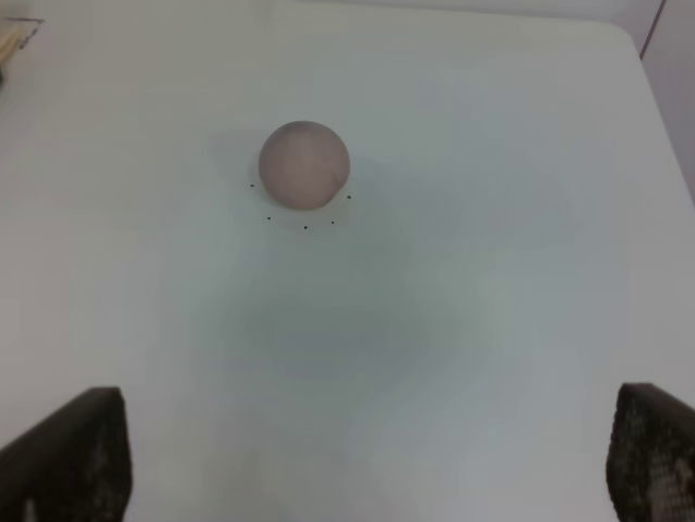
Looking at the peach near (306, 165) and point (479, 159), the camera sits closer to the peach near (306, 165).
